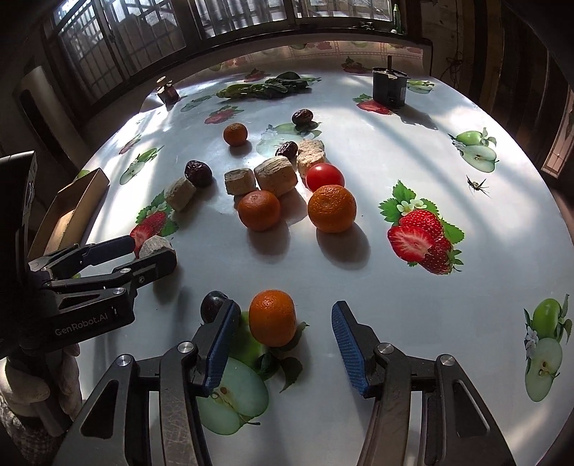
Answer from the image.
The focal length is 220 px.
Prompt: The surface at column 222, row 115: less than 0.7 m from camera?
Response: yes

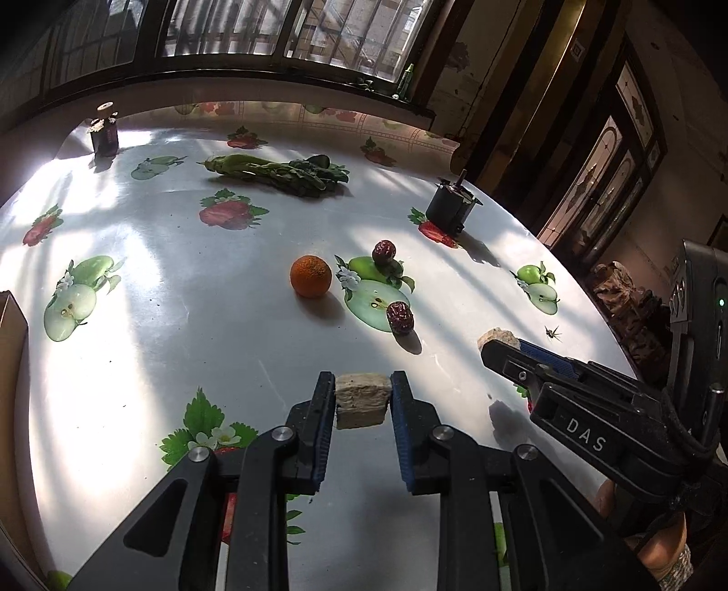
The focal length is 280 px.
Prompt: The surface at column 242, row 315: less than 0.3 m from camera?
Response: yes

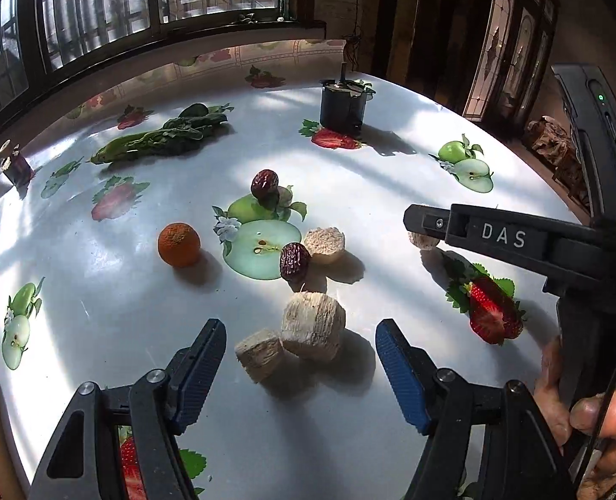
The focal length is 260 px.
Prompt: The surface at column 358, row 449: less than 0.23 m from camera?
Response: yes

